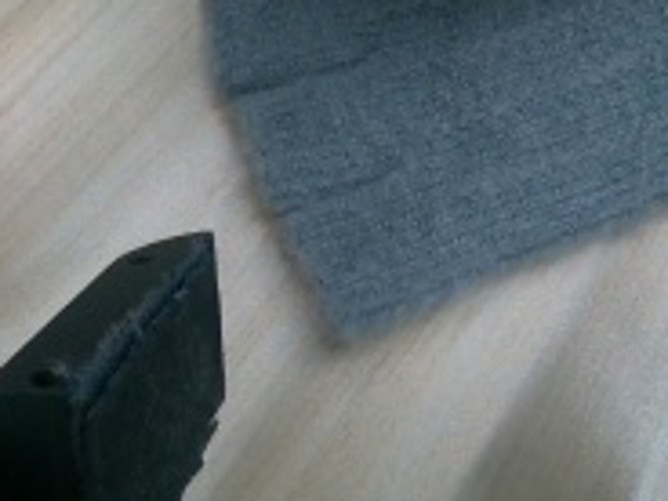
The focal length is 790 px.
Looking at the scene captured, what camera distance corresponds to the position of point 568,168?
0.133 meters

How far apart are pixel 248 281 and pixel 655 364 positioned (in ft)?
0.226

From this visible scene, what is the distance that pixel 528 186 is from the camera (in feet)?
0.433

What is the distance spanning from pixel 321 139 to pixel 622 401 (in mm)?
66

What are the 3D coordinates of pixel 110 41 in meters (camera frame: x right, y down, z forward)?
(-0.040, -0.038, 0.149)

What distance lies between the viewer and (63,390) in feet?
0.216

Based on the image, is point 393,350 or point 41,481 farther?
point 393,350

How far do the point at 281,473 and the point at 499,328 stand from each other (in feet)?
0.136

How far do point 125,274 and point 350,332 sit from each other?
0.150 feet

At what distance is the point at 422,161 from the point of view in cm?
13.3

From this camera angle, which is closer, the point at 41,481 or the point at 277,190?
the point at 41,481

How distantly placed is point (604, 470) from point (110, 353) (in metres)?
0.082

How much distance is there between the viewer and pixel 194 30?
0.151 meters

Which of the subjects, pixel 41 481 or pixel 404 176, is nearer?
pixel 41 481

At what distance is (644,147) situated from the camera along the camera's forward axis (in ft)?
0.444

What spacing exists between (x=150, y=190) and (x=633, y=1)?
0.308 feet

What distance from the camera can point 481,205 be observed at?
0.131 metres

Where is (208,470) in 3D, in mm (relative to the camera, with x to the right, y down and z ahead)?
(-18, 32, 119)

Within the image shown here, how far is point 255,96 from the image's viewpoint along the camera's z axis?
13.8 cm

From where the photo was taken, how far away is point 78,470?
67mm

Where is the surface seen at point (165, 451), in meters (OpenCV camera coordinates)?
(-0.016, 0.020, 0.082)
